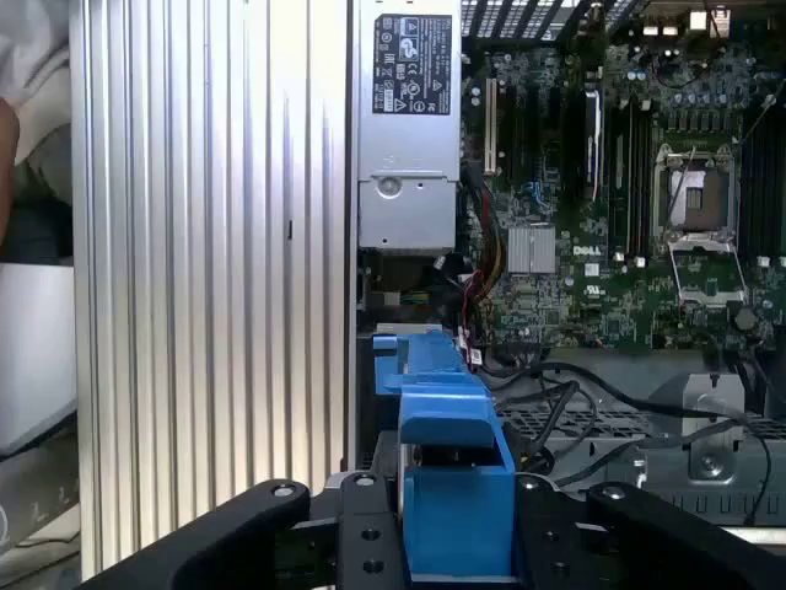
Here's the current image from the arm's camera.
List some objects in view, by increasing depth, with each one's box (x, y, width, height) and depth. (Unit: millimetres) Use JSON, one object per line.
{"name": "black cable", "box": [555, 418, 183, 69], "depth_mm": 354}
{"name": "black cable", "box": [491, 361, 235, 57], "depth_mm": 423}
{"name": "black cable", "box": [497, 382, 73, 27], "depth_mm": 457}
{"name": "green motherboard", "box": [462, 47, 324, 305], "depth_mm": 459}
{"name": "black cable", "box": [732, 359, 23, 40], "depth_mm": 462}

